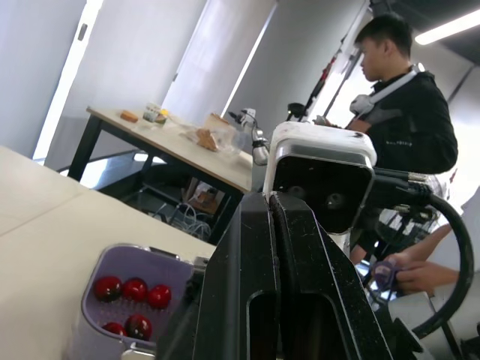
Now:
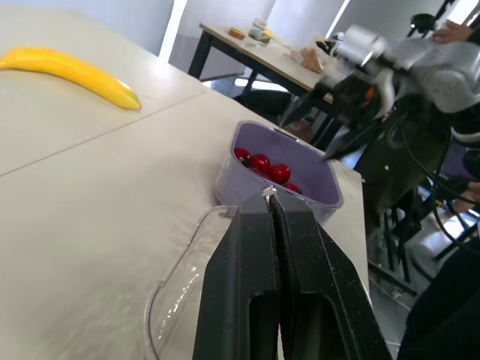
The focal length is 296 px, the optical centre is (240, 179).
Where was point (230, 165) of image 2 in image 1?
[80, 326]
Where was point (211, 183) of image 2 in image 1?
[67, 333]
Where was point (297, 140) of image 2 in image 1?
[177, 256]
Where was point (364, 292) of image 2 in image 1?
on the gripper
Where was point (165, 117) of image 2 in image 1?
[14, 241]
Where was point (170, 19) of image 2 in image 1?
[52, 102]
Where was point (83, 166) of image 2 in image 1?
out of view
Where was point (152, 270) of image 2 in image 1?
out of view
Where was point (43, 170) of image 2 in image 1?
out of view
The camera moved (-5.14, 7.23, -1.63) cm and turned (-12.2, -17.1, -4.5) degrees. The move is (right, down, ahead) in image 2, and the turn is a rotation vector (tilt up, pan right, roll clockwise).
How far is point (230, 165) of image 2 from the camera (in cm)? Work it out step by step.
Match in image 1: (80, 326)
Lens distortion: small
Corrected for the turn = (80, 326) rotated by (12.2, 17.1, 4.5) degrees = (181, 236)
Parallax in y = 236 - 165 = 71 px
Pixels from centre = 236 - 179 = 57 px
Depth = (focal length × move down - pixels from centre × move ahead) / parallax = (296 × 7.23 - 57 × (-1.63)) / 71 = (2140.08 - (-92.91)) / 71 = 2232.99 / 71 = 31.5 cm
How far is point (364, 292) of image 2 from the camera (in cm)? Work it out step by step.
Match in image 1: it moves with the camera, so can't triangulate
Estimated depth ≈ 6.1 cm
